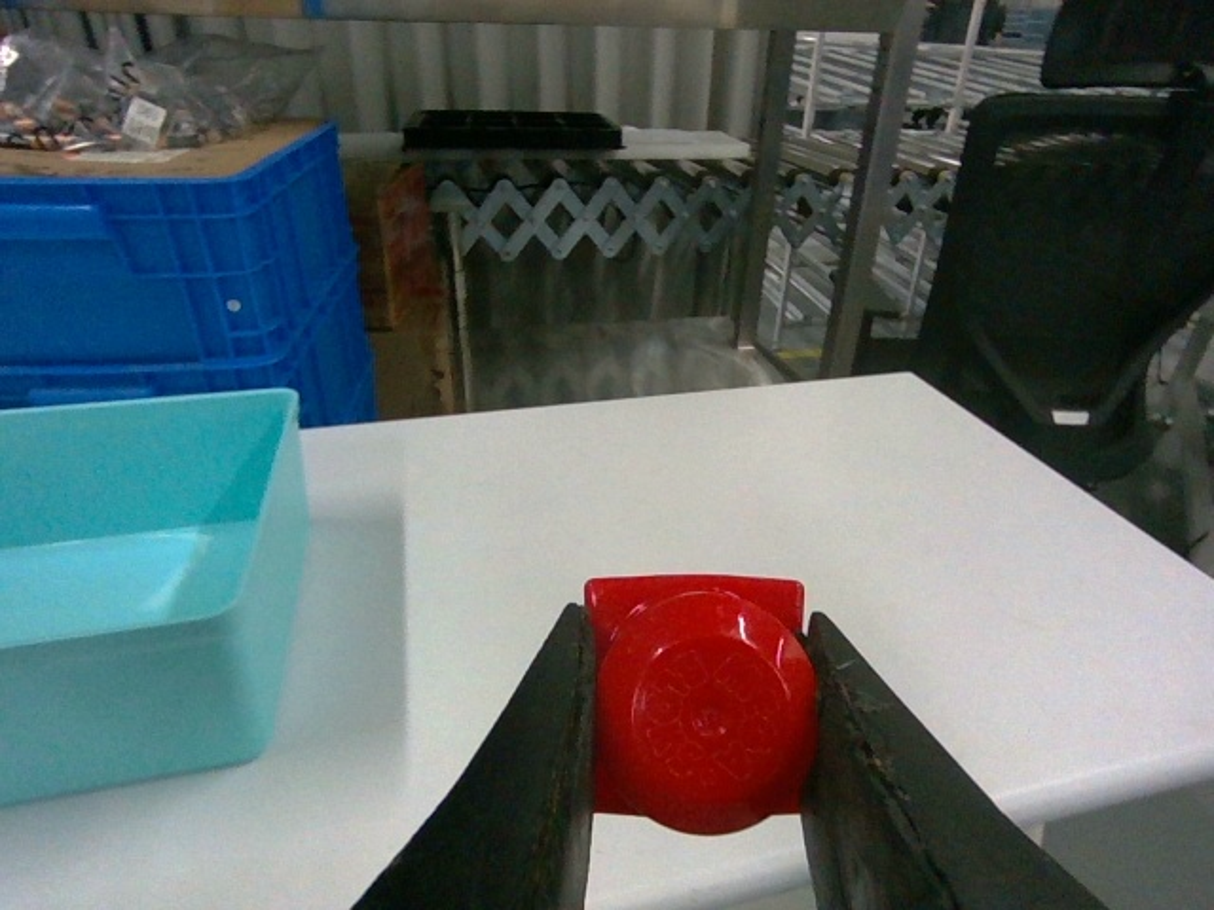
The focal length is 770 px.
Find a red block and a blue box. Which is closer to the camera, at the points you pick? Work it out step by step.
Red block: at (702, 708), depth: about 8.4 cm
Blue box: at (133, 571), depth: about 50.5 cm
Depths: 8.4 < 50.5
Closer: red block
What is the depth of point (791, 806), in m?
0.09
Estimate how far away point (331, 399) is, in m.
0.88
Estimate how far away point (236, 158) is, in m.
0.76
